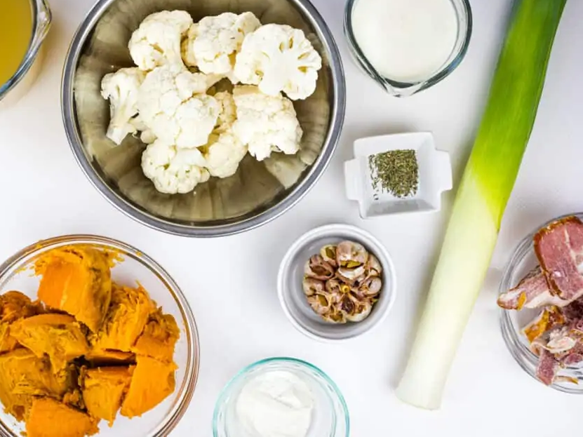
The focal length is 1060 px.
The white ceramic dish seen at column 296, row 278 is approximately nine centimetres in width.
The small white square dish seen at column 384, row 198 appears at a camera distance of seventy-nine centimetres.
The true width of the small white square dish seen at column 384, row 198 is eight centimetres.
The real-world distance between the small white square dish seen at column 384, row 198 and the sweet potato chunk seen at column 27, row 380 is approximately twenty-nine centimetres.
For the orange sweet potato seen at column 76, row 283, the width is six centimetres.
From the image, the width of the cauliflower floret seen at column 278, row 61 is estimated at five centimetres.
